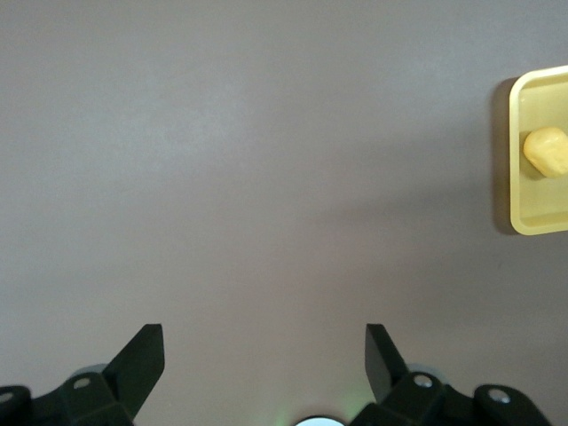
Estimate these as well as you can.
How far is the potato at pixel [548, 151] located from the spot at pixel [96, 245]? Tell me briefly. The straight-line distance between the potato at pixel [548, 151] and the spot at pixel [96, 245] is 77.4cm.
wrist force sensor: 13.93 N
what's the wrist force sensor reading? the wrist force sensor reads 13.93 N.
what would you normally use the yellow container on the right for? holding or carrying things
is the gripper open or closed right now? it's open
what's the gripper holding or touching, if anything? nothing
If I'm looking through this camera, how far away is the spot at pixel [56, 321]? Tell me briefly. The z-distance from the camera to the spot at pixel [56, 321] is 65.7cm.
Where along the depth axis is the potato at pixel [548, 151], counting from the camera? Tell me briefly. In camera coordinates, the potato at pixel [548, 151] has a depth of 53.0cm.
